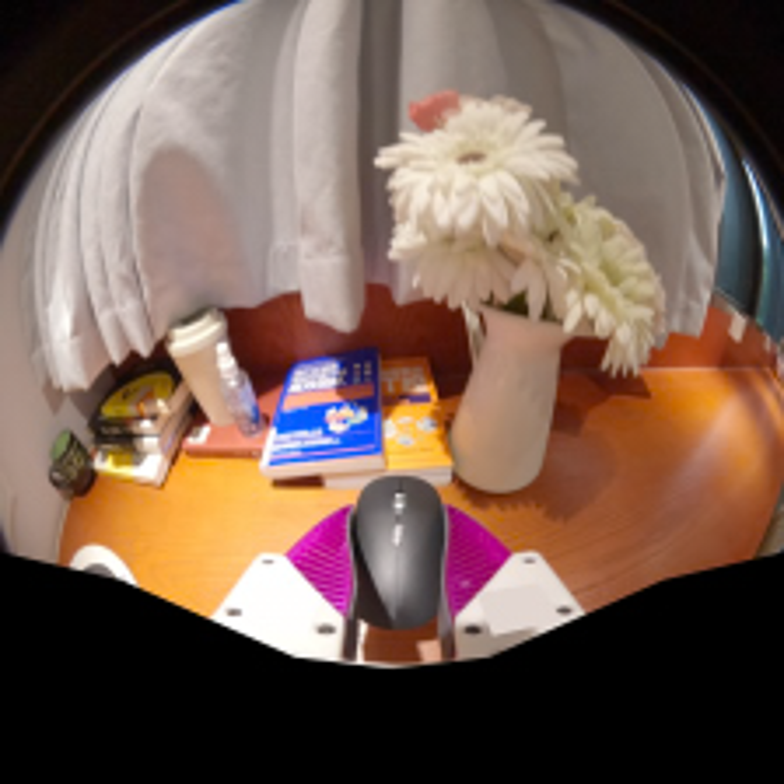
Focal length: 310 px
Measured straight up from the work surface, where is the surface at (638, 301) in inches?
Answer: ~10.3 in
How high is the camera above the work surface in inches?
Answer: ~12.3 in
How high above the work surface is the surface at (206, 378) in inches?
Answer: ~4.4 in
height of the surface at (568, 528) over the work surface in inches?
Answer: ~0.0 in
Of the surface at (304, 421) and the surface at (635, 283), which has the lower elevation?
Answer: the surface at (304, 421)
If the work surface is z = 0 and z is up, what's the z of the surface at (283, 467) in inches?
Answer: ~1.9 in
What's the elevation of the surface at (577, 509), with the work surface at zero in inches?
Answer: ~0.0 in
